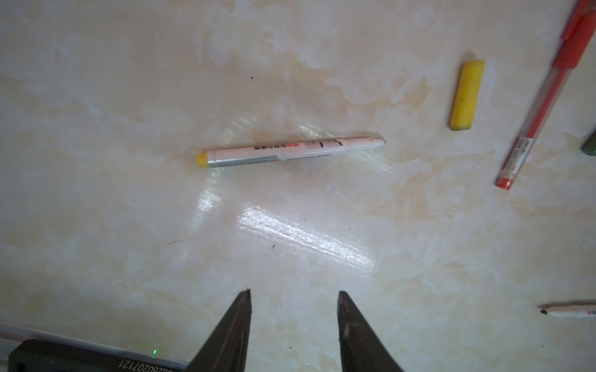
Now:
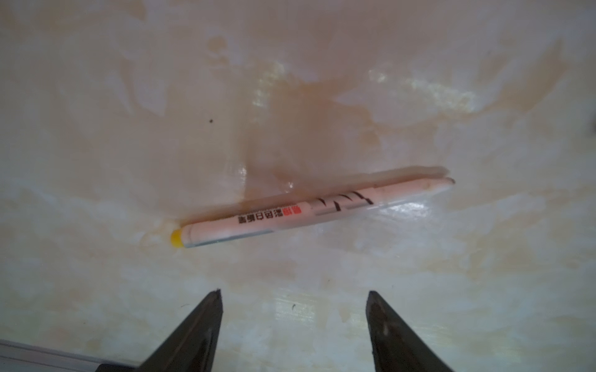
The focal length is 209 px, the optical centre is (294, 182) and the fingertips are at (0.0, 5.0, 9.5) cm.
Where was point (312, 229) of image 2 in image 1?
[301, 167]
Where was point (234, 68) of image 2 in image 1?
[275, 50]
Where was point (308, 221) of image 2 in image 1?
[301, 153]
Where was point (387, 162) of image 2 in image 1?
[350, 126]
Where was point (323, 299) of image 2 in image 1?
[298, 240]
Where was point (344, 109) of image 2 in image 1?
[330, 88]
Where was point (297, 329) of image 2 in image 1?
[272, 275]
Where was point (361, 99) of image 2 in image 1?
[339, 83]
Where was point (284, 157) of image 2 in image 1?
[291, 111]
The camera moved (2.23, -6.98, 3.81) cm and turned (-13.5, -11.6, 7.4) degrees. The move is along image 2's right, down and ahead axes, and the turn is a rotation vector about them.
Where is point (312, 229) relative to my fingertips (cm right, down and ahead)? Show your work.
Match in image 1: (301, 167)
Lens distortion: small
Without the rotation = (301, 167) rotated by (13.5, 11.6, -7.4) degrees = (340, 111)
Parallax in y = 111 - 229 = -118 px
Pixels from centre = 111 - 182 = -71 px
Depth = (focal length * move down - pixels from centre * move ahead) / parallax = (209 * (-6.98) - (-71) * 3.81) / (-118) = (-1458.82 - (-270.51)) / (-118) = -1188.31 / (-118) = 10.1 cm
Right of the camera = (x - centre x) * depth / focal length = (312 - 294) * 10.1 / 209 = 0.9 cm
Down from the camera = (y - centre y) * depth / focal length = (229 - 182) * 10.1 / 209 = 2.3 cm
From the fingertips = (right, down, depth) - fingertips = (0.9, 2.3, 10.1) - (0.0, 5.0, 9.5) = (0.9, -2.7, 0.6) cm
Between the fingers? no
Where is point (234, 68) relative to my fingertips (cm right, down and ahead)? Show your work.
Match in image 1: (275, 50)
Lens distortion: small, but non-square pixels can throw off triangulation
Depth ~ 7.5 cm
Right of the camera ~ -2.2 cm
Down from the camera ~ -3.9 cm
From the fingertips = (right, down, depth) - fingertips = (-2.2, -3.9, 7.5) - (0.0, 5.0, 9.5) = (-2.2, -8.9, -2.0) cm
Between the fingers? no
